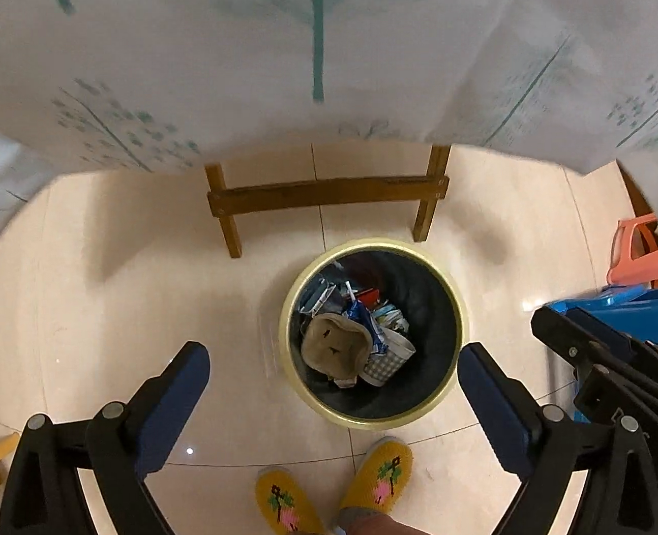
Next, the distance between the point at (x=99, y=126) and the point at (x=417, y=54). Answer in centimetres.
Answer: Best guess: 14.5 centimetres.
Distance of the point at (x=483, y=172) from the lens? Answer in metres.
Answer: The point at (x=483, y=172) sits about 0.703 metres away.
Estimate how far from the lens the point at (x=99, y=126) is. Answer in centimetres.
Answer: The depth is 10.7 centimetres.
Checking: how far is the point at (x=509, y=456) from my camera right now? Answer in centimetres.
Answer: It's roughly 6.5 centimetres from the lens.
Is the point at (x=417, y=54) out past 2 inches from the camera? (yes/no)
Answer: yes
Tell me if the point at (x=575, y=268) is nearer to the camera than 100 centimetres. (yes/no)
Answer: yes
